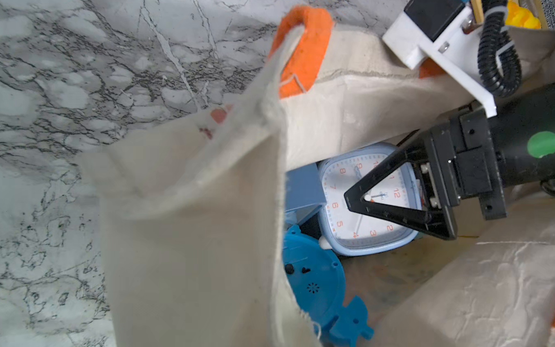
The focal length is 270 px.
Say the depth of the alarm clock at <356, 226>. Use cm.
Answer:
~24.9 cm
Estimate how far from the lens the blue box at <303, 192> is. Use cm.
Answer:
~21.1 cm
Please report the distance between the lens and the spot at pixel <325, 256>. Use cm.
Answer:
~22.8 cm
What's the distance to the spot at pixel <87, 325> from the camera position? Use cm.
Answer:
~23.4 cm
